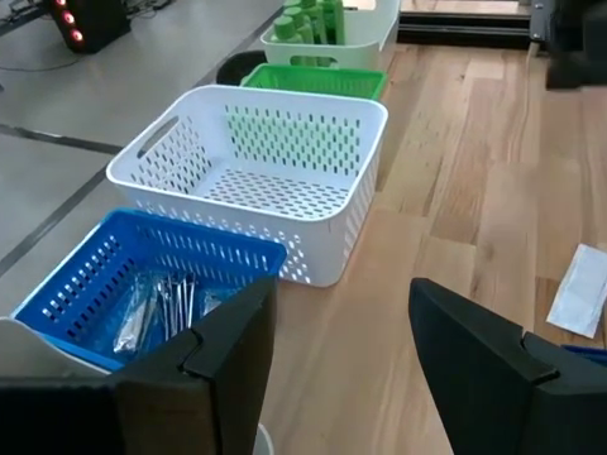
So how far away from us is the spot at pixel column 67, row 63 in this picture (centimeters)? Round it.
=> 298 centimeters
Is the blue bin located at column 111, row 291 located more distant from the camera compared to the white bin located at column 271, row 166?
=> Nope
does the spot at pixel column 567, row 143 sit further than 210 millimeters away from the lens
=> Yep
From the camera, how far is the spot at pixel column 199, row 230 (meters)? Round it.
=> 0.30 meters
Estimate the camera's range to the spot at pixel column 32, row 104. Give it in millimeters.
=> 2596 millimeters
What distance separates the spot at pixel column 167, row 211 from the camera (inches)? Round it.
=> 12 inches
